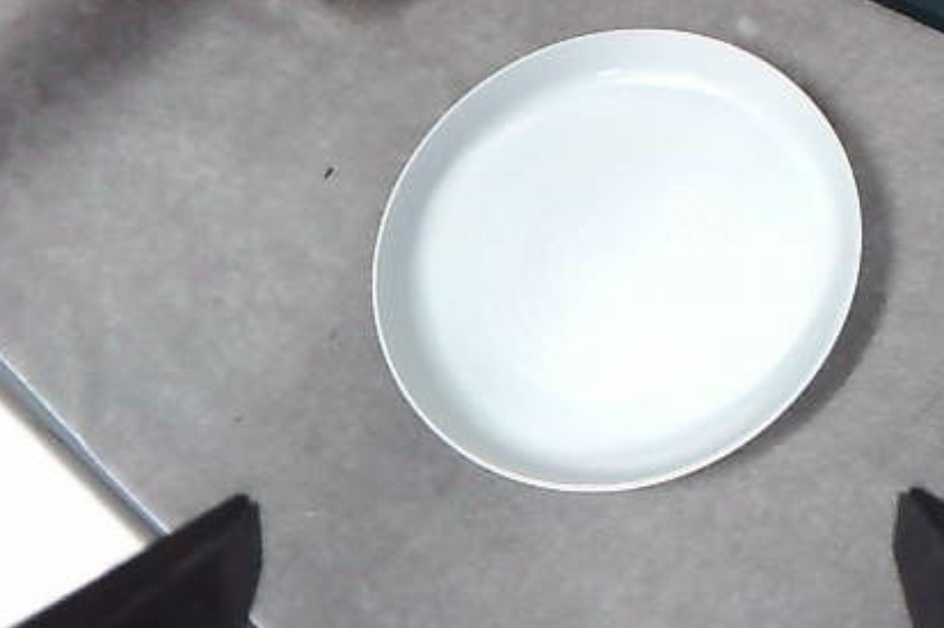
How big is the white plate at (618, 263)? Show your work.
Real span ≈ 18.5 cm
Edges: (441, 436), (794, 84)
Span in the image = √((794 − 441)² + (436 − 84)²) = 499 px
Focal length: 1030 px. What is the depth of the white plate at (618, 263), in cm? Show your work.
Distance from the camera = focal length × real span ÷ span in the image = 1030 × 18.5 ÷ 499 = 38.2 cm
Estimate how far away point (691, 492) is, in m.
0.356
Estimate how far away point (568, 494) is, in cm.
36.7
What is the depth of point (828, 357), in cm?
35.9
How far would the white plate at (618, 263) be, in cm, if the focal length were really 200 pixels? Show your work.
Distance from the camera = focal length × real span ÷ span in the image = 200 × 18.5 ÷ 499 = 7.4 cm
